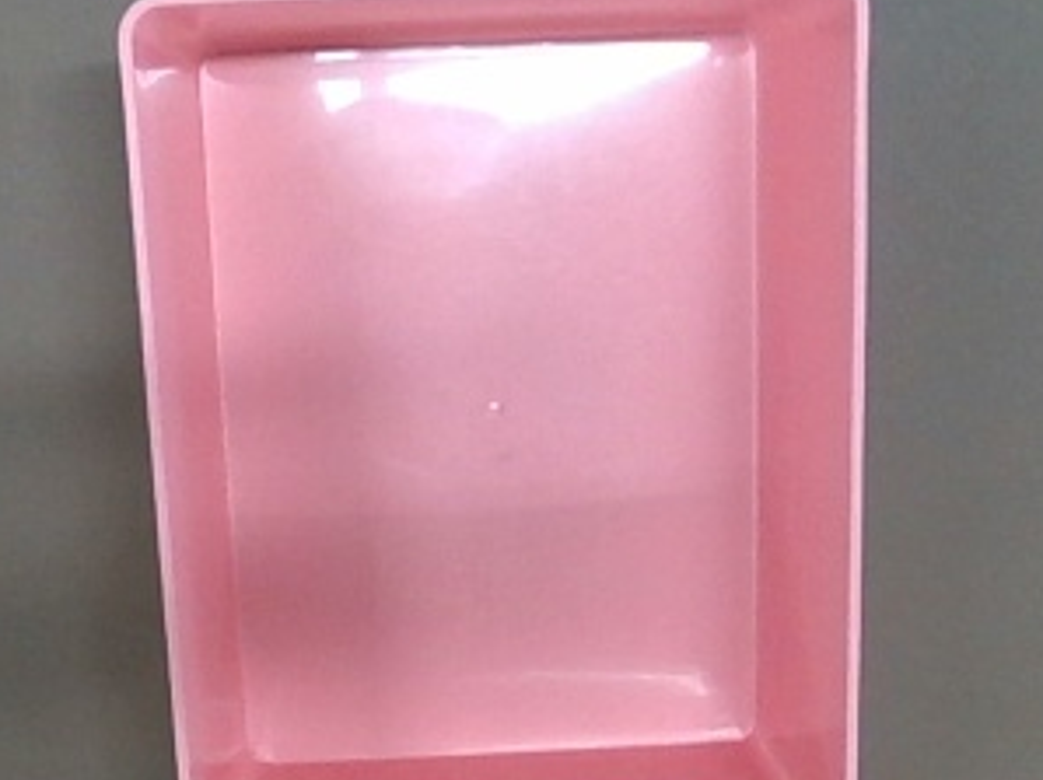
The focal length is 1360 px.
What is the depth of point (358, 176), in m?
0.538
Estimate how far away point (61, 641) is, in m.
0.572
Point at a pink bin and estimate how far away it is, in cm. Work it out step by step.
Position in the image: (834, 424)
Edge pixels: (151, 455), (861, 424)
Size in the image = sqrt((861 - 151)^2 + (455 - 424)^2) = 711 px
True size: about 24.3 cm
Distance from the camera = focal length * true size / size in the image = 1360 * 24.3 / 711 = 46.5 cm
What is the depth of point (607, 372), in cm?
55.2
